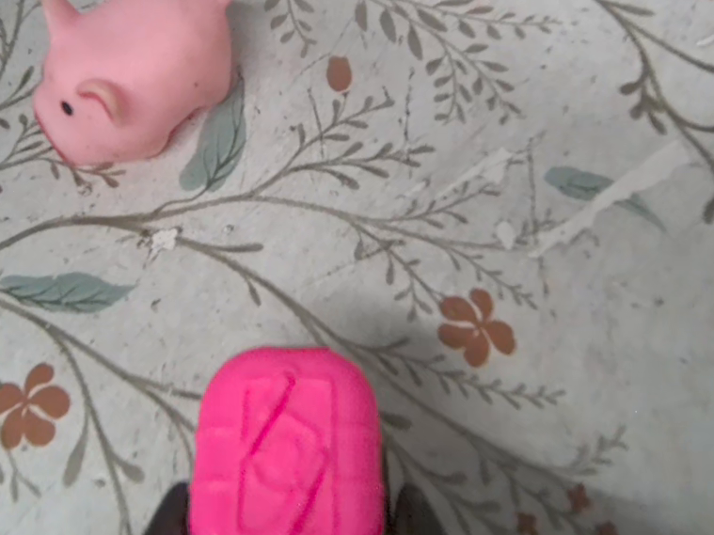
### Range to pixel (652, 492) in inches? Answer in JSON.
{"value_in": 4.8}

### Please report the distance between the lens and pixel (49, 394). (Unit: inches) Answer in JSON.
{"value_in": 4.9}

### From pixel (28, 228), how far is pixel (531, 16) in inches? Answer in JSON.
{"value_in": 5.0}

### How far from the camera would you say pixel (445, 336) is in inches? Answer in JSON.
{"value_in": 5.1}

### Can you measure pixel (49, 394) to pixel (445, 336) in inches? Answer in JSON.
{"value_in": 3.1}

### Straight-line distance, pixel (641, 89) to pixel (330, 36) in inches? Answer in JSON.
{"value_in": 2.8}

